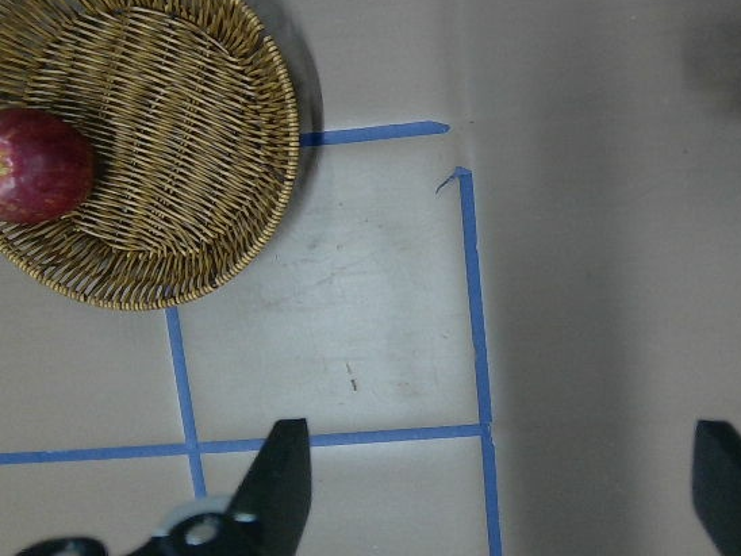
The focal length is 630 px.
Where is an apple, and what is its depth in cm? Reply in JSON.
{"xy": [46, 157], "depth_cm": 41.4}
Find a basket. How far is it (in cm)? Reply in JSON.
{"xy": [127, 42], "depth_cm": 45.1}
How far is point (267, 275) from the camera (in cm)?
48.2
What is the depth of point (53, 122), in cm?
42.8
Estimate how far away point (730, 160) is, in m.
0.454
